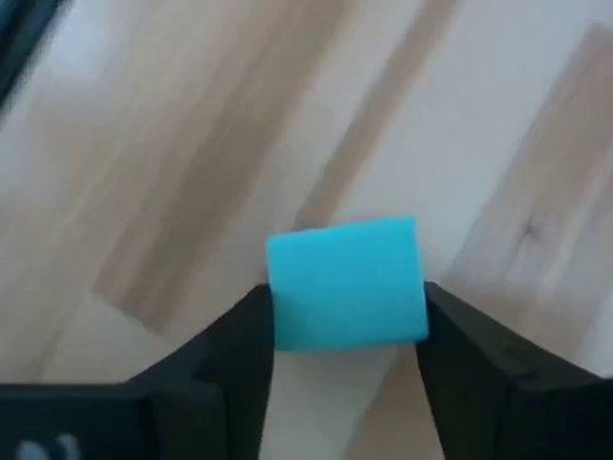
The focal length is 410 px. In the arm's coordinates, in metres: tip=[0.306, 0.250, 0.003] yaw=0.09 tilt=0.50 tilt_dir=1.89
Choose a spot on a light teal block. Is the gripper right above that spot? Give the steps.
Light teal block: at (344, 268)
Going straight down, the gripper lands at: (342, 301)
Offset right in the picture ≈ 0.002 m
Offset up in the picture ≈ 0.008 m
Picture right, in the arm's axes = (cos(yaw), sin(yaw)) = (cos(0.09), sin(0.09)) = (0.996, 0.090)
Picture up, in the arm's axes = (-sin(yaw), cos(yaw)) = (-0.090, 0.996)
Move = offset right × picture right + offset up × picture up = 0.002 × (0.996, 0.090) + 0.008 × (-0.090, 0.996) = (0.001, 0.008) m
Goal = tip + move = (0.306, 0.250) + (0.001, 0.008) = (0.307, 0.258) m
Length of the move = √(0.001² + 0.008²) = 0.008 m
Lined up (within 0.02 m)? 0.008 < 0.02, so yes
